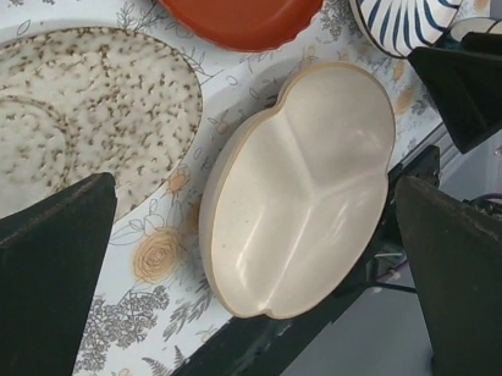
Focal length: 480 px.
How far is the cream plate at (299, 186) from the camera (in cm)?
35.3
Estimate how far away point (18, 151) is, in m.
0.239
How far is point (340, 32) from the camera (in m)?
0.393
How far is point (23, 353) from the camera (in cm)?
9.4
